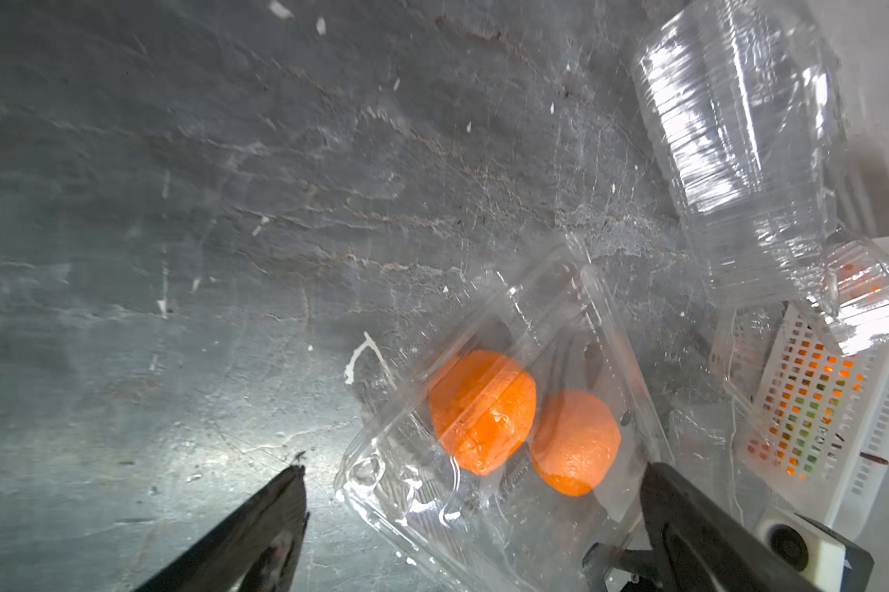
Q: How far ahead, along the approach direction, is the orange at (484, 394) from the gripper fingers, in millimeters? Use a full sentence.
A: Only counting the approach direction, the orange at (484, 394) is forward of the fingertip plane by 73 mm.
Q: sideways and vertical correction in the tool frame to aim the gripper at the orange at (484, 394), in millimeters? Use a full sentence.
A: To center the orange at (484, 394) on the tool axis, the gripper moves 4 mm right and 34 mm down.
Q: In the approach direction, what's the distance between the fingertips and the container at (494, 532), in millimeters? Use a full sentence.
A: The approach-axis offset between the TCP and the container at (494, 532) is 85 mm.
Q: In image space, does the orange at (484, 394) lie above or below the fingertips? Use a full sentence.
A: The orange at (484, 394) appears above the fingertips in the image.
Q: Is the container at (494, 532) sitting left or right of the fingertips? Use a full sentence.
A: Compared with the jaws, the container at (494, 532) is off to the right.
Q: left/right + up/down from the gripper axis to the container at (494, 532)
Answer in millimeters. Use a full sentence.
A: To center the container at (494, 532) on the tool axis, the gripper moves 12 mm right and 162 mm down.
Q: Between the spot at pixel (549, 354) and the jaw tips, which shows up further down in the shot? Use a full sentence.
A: In the shot, the jaw tips appear further down.
